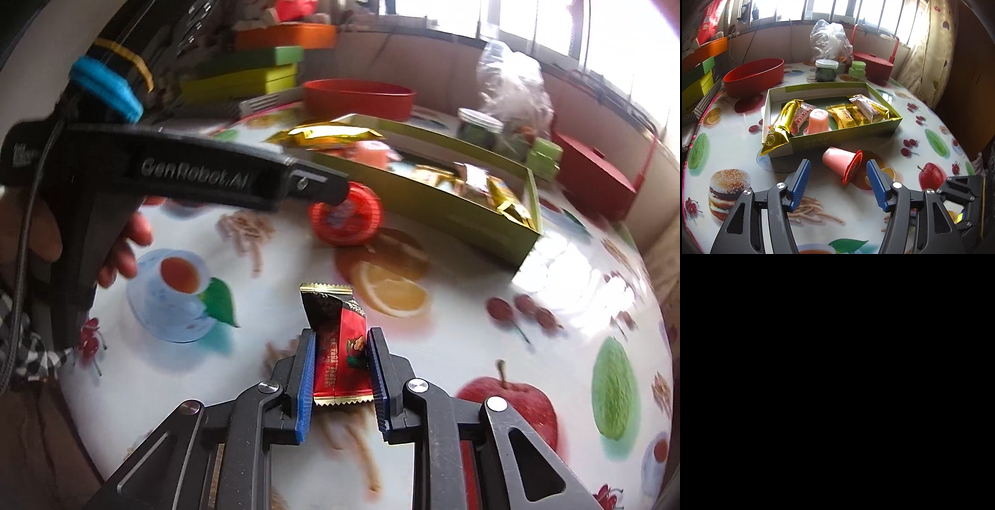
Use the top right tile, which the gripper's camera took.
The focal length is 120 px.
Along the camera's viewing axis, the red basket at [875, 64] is 41.2 cm out.
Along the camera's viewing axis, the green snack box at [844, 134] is 17.8 cm out.
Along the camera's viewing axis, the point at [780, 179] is 13.9 cm out.
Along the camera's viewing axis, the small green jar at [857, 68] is 36.7 cm out.
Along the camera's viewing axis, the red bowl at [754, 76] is 22.3 cm out.
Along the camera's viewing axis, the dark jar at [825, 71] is 32.5 cm out.
